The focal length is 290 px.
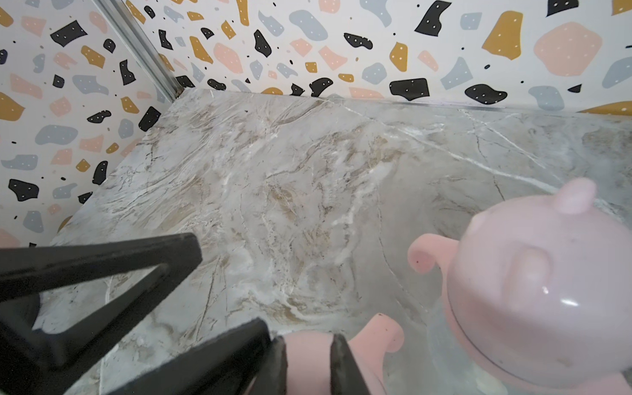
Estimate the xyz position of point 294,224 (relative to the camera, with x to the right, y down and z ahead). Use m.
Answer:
(-0.028, 0.031, 0.355)

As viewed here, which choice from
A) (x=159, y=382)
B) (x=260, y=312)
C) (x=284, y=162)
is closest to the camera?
(x=159, y=382)

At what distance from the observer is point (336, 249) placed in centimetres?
32.2

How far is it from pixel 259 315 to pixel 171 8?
504 millimetres

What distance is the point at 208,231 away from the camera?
38.5 cm

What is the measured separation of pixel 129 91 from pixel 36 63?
15.0 cm

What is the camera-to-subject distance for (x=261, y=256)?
1.125 ft

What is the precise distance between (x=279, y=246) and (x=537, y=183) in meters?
0.286

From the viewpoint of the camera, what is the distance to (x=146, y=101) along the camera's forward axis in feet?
2.040

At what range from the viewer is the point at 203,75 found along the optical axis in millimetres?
596

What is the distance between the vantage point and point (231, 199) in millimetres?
405

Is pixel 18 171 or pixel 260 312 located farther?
pixel 18 171

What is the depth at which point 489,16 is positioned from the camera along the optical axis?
0.324m

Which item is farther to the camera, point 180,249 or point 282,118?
point 282,118

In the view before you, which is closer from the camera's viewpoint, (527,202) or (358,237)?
(527,202)

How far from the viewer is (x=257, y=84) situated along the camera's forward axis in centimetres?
55.4

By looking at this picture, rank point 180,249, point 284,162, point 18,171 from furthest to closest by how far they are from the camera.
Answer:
1. point 18,171
2. point 284,162
3. point 180,249

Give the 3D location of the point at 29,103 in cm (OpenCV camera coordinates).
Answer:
(-47.6, -14.5, 45.6)

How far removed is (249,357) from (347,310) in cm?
21.7

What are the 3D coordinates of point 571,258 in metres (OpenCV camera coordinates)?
(0.084, 0.018, 0.097)

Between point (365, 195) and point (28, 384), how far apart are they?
30.6 centimetres

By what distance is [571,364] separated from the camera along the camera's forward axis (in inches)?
4.04

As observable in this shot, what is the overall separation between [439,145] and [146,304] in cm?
35.1
